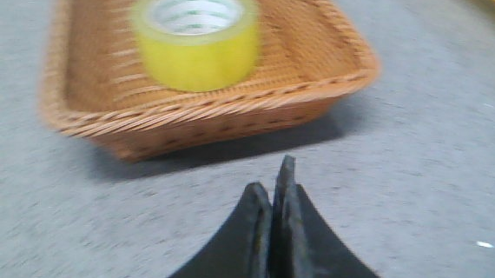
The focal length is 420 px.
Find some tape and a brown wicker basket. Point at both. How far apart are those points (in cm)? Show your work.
Tape: at (213, 51), depth ≈ 34.8 cm
Brown wicker basket: at (99, 97), depth ≈ 35.1 cm
Difference across the image ≈ 10.1 cm
Depth difference = 35.1 − 34.8 = 0.3 cm
Distance = √(difference across the image² + depth difference²) = √(10.1² + 0.3²) = 10.1 cm
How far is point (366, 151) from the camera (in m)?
0.343
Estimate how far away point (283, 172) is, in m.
0.119
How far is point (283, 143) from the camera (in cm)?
34.7
